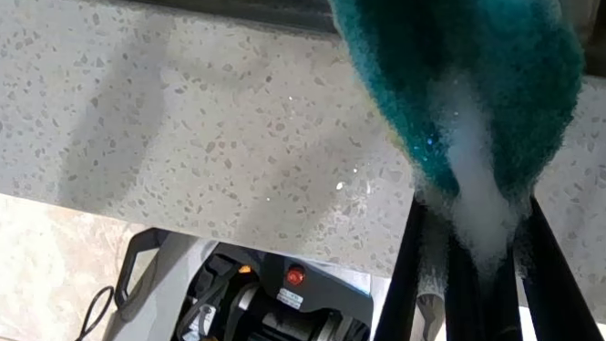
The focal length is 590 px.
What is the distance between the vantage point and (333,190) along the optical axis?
26.7cm

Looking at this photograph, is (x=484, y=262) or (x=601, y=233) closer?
(x=484, y=262)

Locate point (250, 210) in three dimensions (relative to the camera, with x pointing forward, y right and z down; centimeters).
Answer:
(28.3, -2.3, 1.9)

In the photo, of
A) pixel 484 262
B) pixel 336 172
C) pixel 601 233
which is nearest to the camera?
pixel 484 262

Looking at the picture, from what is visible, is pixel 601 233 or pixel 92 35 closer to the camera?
pixel 601 233

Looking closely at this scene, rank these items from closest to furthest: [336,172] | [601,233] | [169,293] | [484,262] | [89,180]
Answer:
[484,262] < [601,233] < [336,172] < [89,180] < [169,293]

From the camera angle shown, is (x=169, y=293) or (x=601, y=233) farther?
(x=169, y=293)

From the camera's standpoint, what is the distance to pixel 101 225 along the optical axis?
141.7cm

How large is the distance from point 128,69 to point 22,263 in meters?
1.390

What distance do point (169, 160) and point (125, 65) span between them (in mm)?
46

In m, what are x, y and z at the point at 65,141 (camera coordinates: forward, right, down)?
(0.309, -0.112, -0.013)

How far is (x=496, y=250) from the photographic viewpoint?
0.311ft

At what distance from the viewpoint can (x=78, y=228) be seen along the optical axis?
1.446 m

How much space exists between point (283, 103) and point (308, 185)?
0.124ft

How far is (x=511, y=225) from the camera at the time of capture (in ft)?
0.309

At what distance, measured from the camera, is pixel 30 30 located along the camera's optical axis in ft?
0.982

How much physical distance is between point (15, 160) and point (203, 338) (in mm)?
850

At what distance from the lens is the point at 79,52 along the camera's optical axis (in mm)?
293

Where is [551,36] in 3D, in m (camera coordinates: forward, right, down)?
(0.085, 0.038, -0.021)

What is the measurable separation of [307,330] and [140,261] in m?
0.324

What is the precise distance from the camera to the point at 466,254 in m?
0.095

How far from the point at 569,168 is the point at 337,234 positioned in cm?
10.7

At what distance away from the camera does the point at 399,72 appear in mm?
91
